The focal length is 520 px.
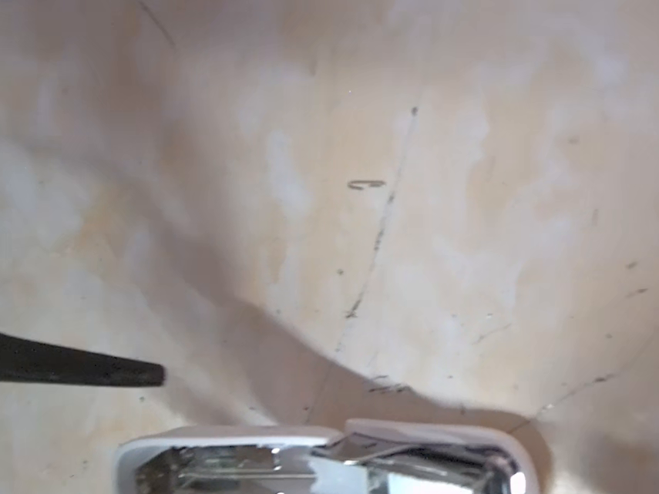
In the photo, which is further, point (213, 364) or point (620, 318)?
point (213, 364)

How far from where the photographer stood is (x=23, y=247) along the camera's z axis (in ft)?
1.000

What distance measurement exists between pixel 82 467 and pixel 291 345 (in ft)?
0.565

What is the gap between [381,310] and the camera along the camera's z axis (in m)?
0.140

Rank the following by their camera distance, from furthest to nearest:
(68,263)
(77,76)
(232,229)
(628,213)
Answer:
(68,263)
(77,76)
(232,229)
(628,213)

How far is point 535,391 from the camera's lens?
0.108m

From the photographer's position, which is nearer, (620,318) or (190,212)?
(620,318)

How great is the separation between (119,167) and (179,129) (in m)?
0.042

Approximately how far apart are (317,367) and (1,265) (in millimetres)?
228

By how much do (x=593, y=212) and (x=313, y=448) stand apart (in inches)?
3.63

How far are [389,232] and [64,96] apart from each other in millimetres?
175

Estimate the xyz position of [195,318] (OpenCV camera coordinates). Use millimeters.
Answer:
(-44, 25, 204)

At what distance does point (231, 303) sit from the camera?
0.618 feet

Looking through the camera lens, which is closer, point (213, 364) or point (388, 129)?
point (388, 129)

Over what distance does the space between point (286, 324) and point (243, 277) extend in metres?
0.023

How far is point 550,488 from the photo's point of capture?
10.6 centimetres

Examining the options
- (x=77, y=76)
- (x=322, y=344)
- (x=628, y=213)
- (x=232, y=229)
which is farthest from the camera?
(x=77, y=76)

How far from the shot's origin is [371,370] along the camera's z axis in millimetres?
144

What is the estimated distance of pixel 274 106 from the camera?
0.546ft

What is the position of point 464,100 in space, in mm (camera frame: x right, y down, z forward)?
(31, -31, 119)

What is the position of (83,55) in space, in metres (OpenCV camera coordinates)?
(-0.087, -0.065, 0.245)

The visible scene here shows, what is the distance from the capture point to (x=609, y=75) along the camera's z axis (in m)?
0.094

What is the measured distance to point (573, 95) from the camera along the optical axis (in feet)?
0.327
